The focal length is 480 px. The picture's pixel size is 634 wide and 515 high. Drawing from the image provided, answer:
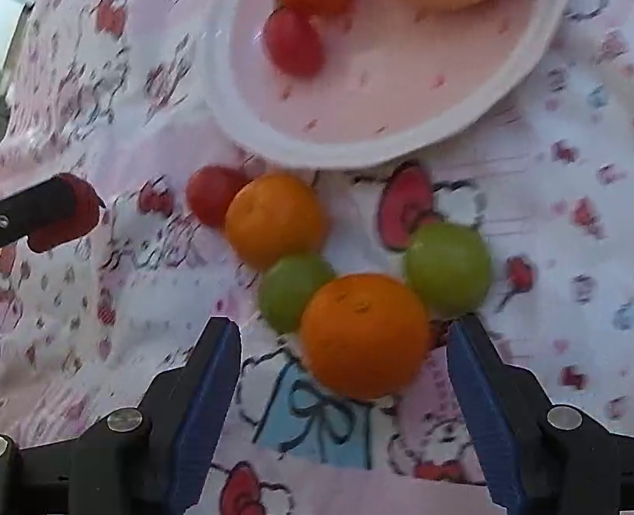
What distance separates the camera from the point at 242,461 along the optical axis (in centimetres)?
19.2

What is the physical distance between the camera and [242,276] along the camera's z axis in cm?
23.0

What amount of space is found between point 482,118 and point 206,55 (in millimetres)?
156

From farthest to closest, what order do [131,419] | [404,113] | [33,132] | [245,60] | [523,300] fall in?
1. [33,132]
2. [245,60]
3. [404,113]
4. [523,300]
5. [131,419]

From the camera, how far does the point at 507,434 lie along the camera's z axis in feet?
0.25

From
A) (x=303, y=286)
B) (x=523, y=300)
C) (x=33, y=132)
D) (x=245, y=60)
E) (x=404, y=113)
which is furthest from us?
(x=33, y=132)

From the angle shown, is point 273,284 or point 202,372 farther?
point 273,284

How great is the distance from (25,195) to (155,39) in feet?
0.60

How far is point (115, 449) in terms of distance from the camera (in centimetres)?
7.3

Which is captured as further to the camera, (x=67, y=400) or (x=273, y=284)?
(x=67, y=400)

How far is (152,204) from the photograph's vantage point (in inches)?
10.42

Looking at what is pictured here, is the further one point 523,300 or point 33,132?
point 33,132

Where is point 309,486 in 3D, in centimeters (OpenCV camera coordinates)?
(-0.4, 9.1, 17.4)

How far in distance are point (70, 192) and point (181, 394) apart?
0.14m

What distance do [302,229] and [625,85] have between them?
5.48 inches

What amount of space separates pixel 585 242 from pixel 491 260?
0.114 ft

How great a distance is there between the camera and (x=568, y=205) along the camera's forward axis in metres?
0.15

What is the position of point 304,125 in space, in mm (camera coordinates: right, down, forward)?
(-6, -63, 223)

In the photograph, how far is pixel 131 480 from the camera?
71mm

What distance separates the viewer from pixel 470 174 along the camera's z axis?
177 millimetres

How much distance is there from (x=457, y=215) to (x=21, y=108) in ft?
1.43

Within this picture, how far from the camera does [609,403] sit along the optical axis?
0.13m

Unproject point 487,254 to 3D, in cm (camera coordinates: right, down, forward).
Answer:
(5.9, 0.0, 16.0)
